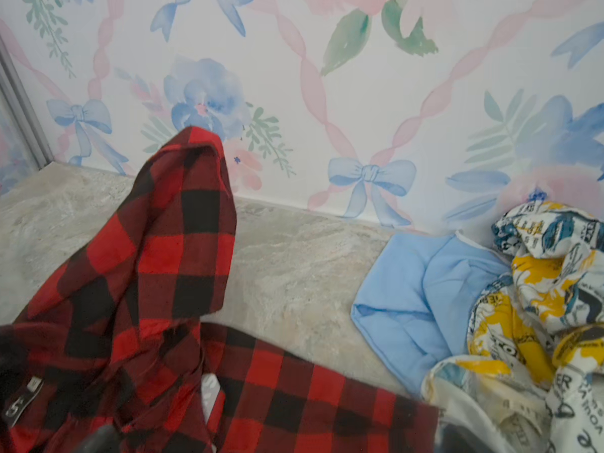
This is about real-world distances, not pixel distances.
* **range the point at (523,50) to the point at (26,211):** 0.790m
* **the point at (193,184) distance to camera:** 0.322m
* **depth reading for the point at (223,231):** 0.330m
